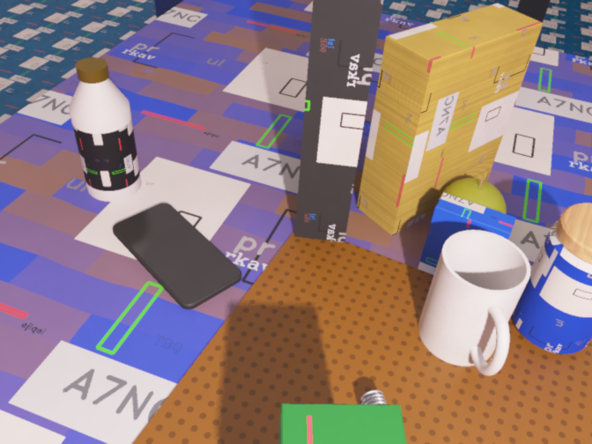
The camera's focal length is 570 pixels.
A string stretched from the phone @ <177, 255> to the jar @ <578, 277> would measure 374 mm.
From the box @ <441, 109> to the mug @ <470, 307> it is 201 mm.
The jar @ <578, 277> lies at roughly 465 mm from the camera.
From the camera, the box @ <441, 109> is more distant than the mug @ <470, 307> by 90 mm.
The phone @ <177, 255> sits 590 mm from the camera.
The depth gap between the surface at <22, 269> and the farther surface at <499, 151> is 208 mm.
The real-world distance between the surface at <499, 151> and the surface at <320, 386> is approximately 458 mm.
